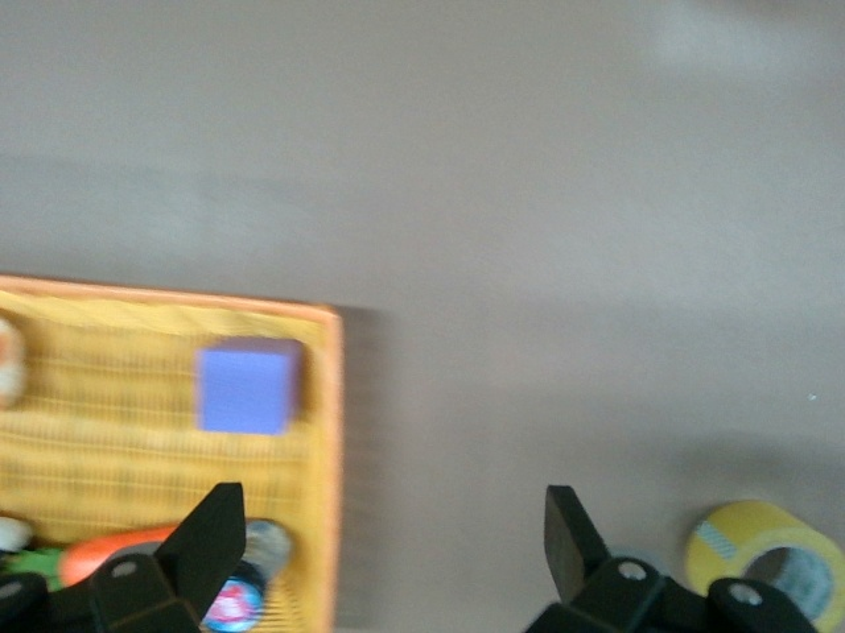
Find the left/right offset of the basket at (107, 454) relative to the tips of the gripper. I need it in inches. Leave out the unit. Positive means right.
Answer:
-10.3
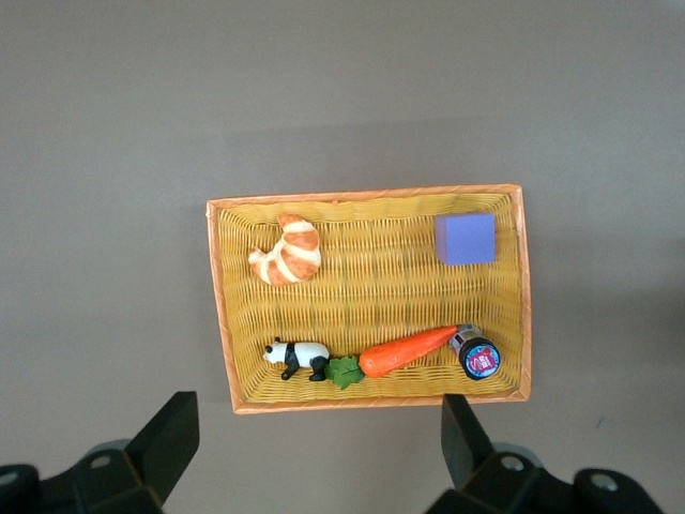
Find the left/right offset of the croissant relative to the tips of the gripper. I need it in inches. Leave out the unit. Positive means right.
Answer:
-2.2
